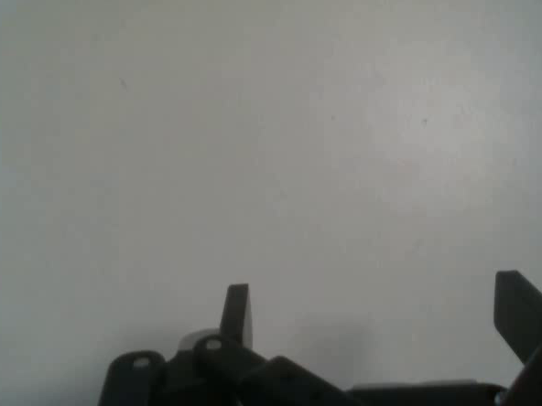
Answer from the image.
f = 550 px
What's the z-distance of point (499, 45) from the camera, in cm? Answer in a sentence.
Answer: In this image, the depth of point (499, 45) is roughly 29.7cm.
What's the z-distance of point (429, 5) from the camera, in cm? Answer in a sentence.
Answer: In this image, the depth of point (429, 5) is roughly 29.5cm.
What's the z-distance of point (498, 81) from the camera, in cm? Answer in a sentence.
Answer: In this image, the depth of point (498, 81) is roughly 29.6cm.
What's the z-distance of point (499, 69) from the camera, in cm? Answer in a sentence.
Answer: In this image, the depth of point (499, 69) is roughly 29.6cm.
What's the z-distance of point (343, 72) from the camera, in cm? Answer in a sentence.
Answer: In this image, the depth of point (343, 72) is roughly 28.9cm.
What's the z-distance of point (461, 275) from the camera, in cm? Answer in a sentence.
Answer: In this image, the depth of point (461, 275) is roughly 28.8cm.
